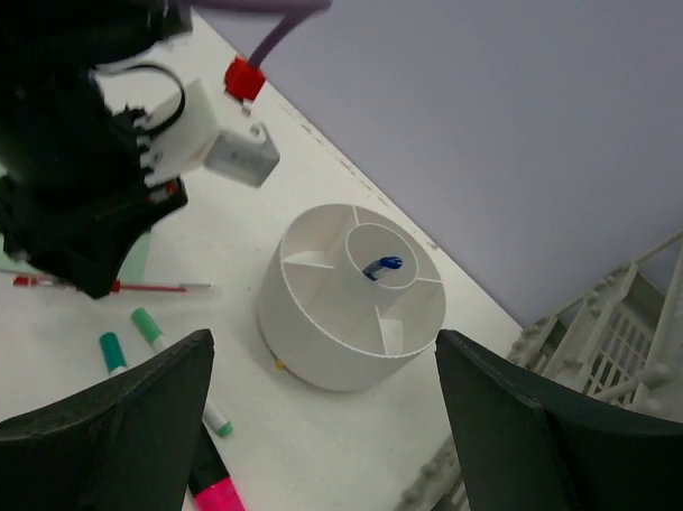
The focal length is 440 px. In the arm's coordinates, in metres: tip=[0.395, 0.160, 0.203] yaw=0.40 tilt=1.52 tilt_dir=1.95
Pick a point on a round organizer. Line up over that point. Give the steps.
Round organizer: pixel (317, 338)
Where the gripper would land: (207, 481)
Offset right in the image ≈ 0.052 m
Offset up in the image ≈ 0.085 m
Image right, in the arm's axes = (cos(yaw), sin(yaw)) = (cos(0.40), sin(0.40)) = (0.921, 0.389)
Image up, in the arm's axes = (-sin(yaw), cos(yaw)) = (-0.389, 0.921)
Move = offset right × image right + offset up × image up = 0.052 × (0.921, 0.389) + 0.085 × (-0.389, 0.921) = (0.015, 0.099) m
New position = tip + move = (0.395, 0.160) + (0.015, 0.099) = (0.410, 0.259) m
Distance to move = √(0.015² + 0.099²) = 0.100 m
Lined up before moving (within 0.02 m)? 0.100 ≥ 0.02, so no
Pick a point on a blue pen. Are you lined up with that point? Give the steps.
Blue pen: pixel (387, 263)
Where the gripper would land: (207, 481)
Offset right in the image ≈ 0.070 m
Offset up in the image ≈ 0.105 m
Image right, in the arm's axes = (cos(yaw), sin(yaw)) = (cos(0.40), sin(0.40)) = (0.921, 0.389)
Image up, in the arm's axes = (-sin(yaw), cos(yaw)) = (-0.389, 0.921)
Move = offset right × image right + offset up × image up = 0.070 × (0.921, 0.389) + 0.105 × (-0.389, 0.921) = (0.024, 0.124) m
New position = tip + move = (0.395, 0.160) + (0.024, 0.124) = (0.419, 0.284) m
Distance to move = √(0.024² + 0.124²) = 0.126 m
Lined up (within 0.02 m)? 0.126 ≥ 0.02, so no
